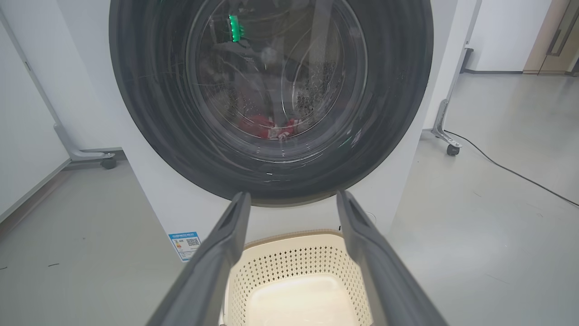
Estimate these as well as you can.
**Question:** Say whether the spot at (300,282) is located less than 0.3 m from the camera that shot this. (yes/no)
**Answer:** No.

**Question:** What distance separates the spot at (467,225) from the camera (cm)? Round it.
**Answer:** 65 cm.

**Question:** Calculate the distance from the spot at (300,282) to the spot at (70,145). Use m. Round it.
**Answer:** 1.08 m.

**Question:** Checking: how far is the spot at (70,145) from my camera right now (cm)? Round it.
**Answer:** 87 cm.

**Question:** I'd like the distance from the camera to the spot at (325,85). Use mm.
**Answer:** 399 mm.

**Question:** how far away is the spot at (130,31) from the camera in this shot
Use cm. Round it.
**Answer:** 25 cm.

